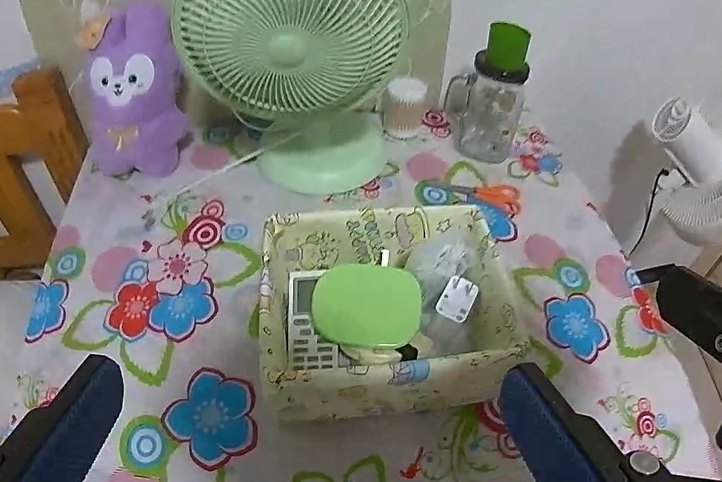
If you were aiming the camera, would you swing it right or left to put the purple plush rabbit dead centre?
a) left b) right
a
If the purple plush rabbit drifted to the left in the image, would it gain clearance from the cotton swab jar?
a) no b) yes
b
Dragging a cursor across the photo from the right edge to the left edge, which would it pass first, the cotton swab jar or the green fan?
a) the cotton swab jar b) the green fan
a
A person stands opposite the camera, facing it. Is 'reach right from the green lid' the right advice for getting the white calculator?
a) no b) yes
b
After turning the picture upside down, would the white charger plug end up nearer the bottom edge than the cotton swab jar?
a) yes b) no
b
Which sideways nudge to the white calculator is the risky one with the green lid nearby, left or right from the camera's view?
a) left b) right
b
